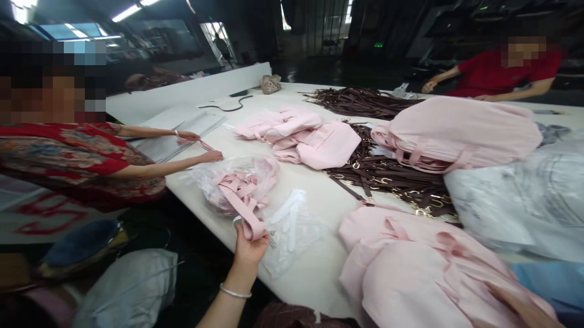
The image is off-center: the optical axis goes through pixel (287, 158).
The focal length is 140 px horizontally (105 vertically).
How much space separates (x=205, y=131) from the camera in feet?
3.447

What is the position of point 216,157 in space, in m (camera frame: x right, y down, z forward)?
(-0.379, -0.005, 0.748)

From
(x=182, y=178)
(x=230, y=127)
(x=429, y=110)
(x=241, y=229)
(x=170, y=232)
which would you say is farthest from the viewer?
(x=170, y=232)

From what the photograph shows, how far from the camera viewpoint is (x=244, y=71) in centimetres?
148.2

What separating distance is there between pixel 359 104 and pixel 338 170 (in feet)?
2.456

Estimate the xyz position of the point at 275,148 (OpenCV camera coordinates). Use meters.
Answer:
(-0.069, -0.074, 0.773)

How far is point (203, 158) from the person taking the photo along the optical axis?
0.697 metres

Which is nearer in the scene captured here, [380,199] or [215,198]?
[215,198]

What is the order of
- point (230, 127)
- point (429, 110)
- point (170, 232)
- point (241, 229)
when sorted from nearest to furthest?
point (241, 229)
point (429, 110)
point (230, 127)
point (170, 232)

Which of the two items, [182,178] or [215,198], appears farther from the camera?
[182,178]

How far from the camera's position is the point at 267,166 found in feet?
1.990

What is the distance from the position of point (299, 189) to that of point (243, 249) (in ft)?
1.037

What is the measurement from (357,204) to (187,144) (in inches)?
41.61

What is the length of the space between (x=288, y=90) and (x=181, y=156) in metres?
1.393

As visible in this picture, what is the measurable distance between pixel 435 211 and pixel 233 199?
705mm

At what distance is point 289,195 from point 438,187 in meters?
0.564

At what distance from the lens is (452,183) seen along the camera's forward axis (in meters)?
0.485

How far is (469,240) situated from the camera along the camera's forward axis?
1.218 ft

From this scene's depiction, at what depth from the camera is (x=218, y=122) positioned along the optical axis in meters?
1.111

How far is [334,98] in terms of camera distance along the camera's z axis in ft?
3.757

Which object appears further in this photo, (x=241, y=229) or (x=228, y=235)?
(x=228, y=235)

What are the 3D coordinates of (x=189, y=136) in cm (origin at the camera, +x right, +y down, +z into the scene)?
(-61.7, -17.9, 87.3)

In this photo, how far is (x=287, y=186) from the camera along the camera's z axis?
0.610m
